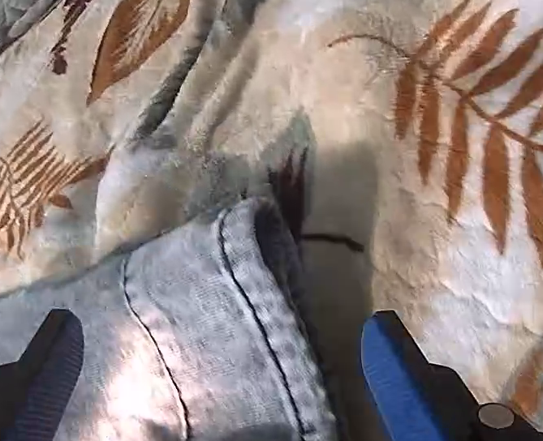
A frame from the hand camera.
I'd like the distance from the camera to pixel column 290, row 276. approx. 0.217m
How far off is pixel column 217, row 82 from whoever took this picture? approx. 0.305m
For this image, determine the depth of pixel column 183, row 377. approx. 0.212m
